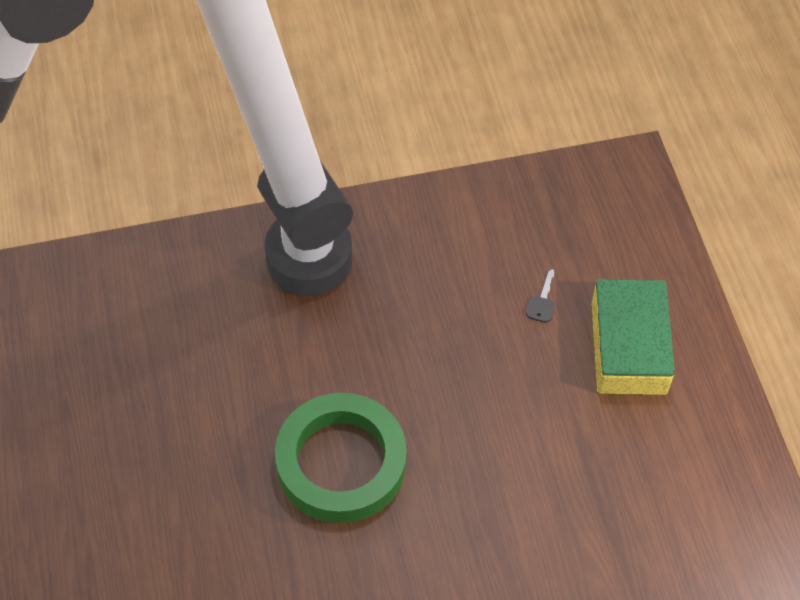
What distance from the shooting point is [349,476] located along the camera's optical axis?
1293mm

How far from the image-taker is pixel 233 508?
127.6cm

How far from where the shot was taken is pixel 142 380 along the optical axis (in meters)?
1.34

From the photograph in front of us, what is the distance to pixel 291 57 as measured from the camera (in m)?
2.44

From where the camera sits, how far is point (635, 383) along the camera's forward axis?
1319 millimetres

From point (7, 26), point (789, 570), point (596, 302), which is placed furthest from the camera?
point (596, 302)

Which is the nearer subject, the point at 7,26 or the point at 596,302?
the point at 7,26

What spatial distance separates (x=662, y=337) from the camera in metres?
1.32

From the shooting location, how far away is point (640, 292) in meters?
1.35

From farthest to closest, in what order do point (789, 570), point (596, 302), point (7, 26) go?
point (596, 302)
point (789, 570)
point (7, 26)

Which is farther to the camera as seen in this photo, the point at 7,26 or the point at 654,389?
the point at 654,389

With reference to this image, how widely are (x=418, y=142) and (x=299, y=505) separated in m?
1.17

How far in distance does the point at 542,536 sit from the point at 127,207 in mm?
1195

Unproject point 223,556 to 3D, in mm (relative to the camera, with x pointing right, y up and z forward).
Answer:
(-147, -213, 1253)

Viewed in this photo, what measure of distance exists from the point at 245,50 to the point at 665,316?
0.47 m

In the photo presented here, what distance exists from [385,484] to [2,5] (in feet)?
1.76

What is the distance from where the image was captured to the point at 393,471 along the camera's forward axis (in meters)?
1.27

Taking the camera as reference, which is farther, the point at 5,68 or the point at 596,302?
the point at 596,302

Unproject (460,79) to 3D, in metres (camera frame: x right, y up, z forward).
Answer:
(0.097, 0.354, 2.420)

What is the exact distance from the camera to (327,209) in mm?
1292

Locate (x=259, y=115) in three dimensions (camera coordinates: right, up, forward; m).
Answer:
(-0.109, 0.143, 1.167)

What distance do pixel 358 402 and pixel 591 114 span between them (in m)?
1.20

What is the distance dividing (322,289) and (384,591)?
0.958 ft
